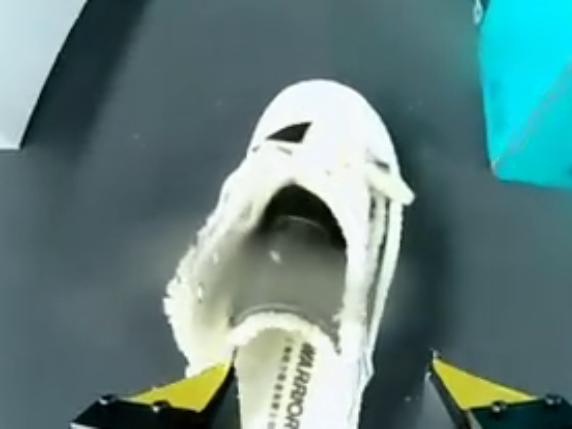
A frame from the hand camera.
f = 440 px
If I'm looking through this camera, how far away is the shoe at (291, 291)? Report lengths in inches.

That's 7.5 in.

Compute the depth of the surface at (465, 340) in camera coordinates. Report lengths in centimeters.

Approximately 25.0 cm.

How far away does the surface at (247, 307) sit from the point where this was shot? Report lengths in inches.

7.6 in from the camera.

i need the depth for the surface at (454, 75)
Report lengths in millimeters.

313 mm or so.

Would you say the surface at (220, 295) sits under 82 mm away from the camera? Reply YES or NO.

NO

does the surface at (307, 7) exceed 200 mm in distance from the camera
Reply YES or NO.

YES

